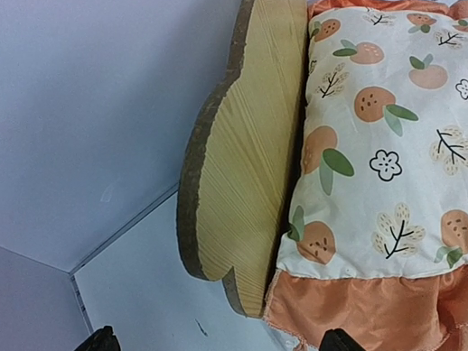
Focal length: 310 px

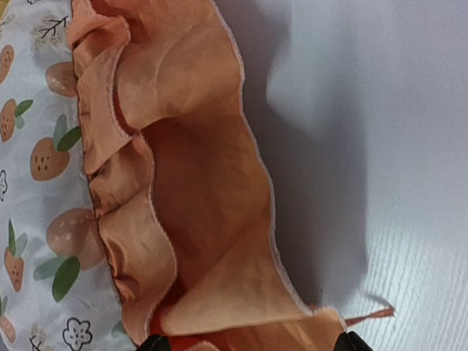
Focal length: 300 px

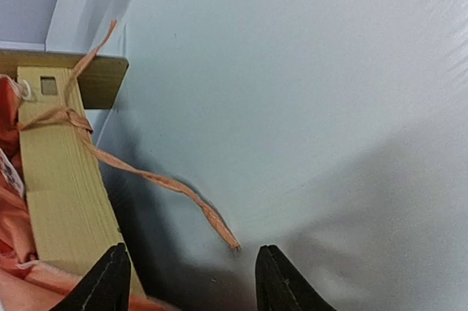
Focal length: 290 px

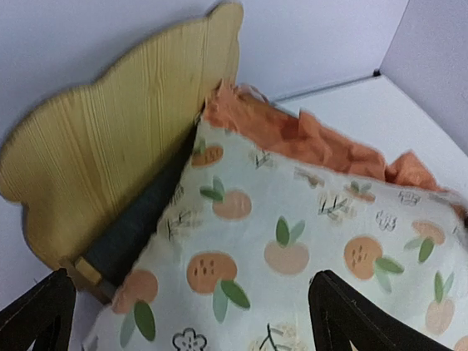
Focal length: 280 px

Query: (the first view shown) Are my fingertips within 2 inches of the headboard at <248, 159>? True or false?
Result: false
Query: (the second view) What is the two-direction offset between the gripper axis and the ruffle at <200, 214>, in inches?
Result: left 1.2, up 0.0
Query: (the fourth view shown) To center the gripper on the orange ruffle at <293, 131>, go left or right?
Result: right
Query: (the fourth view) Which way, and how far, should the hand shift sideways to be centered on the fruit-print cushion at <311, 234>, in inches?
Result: right 3.8
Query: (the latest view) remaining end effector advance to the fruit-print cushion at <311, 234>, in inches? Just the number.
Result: 3.9
